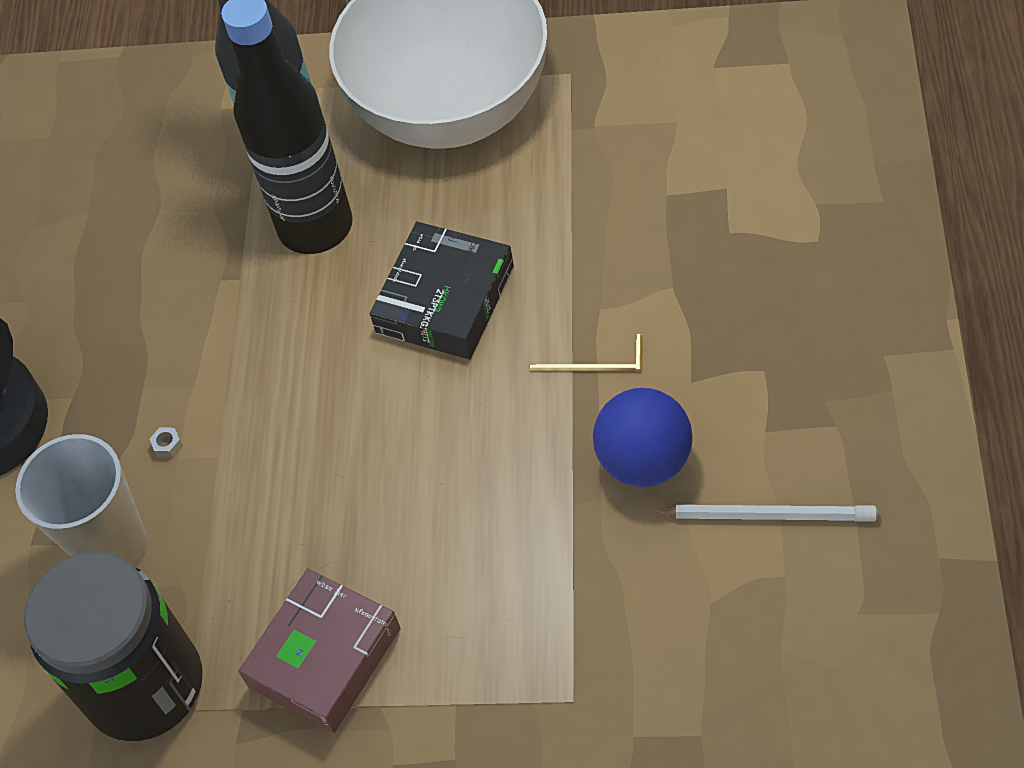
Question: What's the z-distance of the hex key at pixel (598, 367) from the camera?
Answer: Along the camera's viewing axis, the hex key at pixel (598, 367) is 1198 millimeters out.

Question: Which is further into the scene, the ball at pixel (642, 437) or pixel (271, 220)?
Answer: Of the ball at pixel (642, 437) and pixel (271, 220), the one with the larger depth is pixel (271, 220).

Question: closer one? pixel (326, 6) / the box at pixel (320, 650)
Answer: Pixel (326, 6) and the box at pixel (320, 650) differ in depth, and the closer of them is the box at pixel (320, 650).

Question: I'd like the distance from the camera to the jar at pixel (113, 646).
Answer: Measured from the camera, the jar at pixel (113, 646) is 986 millimeters away.

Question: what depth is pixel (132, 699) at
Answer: From where the picture was taken, pixel (132, 699) is about 1029 millimeters away.

